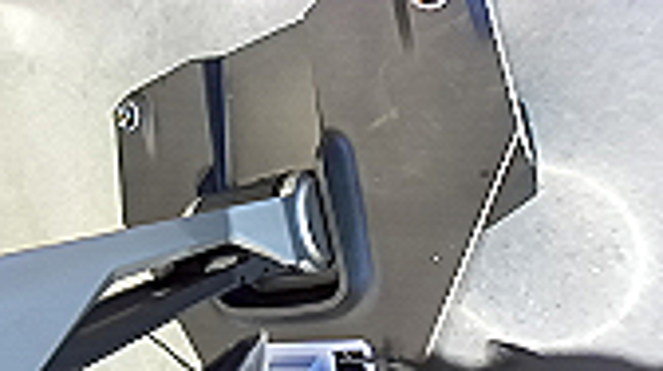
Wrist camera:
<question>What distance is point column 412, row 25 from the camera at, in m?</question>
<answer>Around 0.435 m</answer>
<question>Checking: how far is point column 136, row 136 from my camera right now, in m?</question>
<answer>Around 0.641 m</answer>
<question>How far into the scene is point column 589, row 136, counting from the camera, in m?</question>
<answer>Around 0.601 m</answer>
